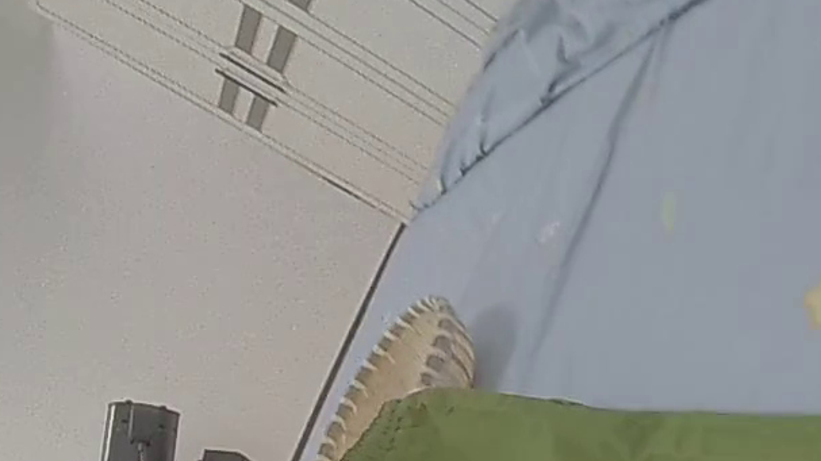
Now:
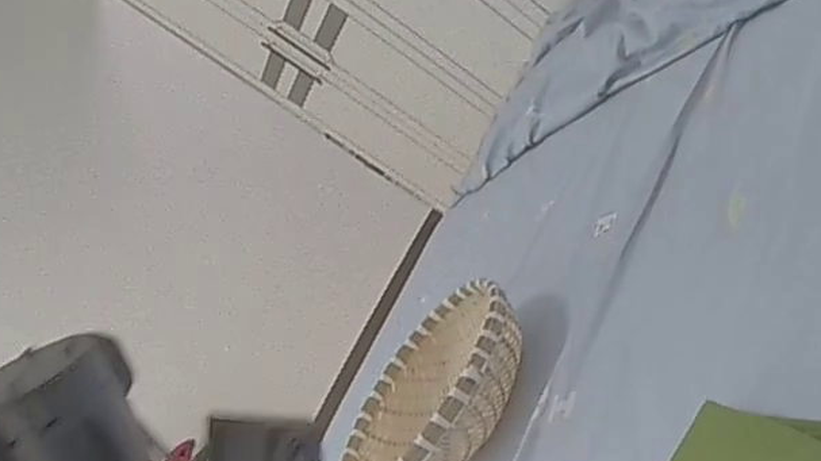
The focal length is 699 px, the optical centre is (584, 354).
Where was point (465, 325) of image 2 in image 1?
[418, 343]
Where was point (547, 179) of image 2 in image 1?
[497, 188]
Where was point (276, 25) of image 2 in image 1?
[228, 50]
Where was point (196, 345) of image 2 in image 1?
[181, 380]
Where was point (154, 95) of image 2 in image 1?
[115, 129]
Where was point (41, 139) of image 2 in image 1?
[5, 182]
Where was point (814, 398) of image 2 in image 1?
[745, 399]
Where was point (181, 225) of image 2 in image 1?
[151, 257]
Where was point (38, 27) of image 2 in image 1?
out of view
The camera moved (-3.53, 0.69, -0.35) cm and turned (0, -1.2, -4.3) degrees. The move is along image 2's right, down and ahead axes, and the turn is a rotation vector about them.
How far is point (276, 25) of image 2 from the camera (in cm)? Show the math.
Match in image 1: (228, 50)
Lens distortion: too large to triangulate
Depth by eye ≈ 203.8 cm
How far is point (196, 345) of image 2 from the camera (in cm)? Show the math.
Match in image 1: (181, 380)
Lens distortion: too large to triangulate
Depth by eye ≈ 323.0 cm
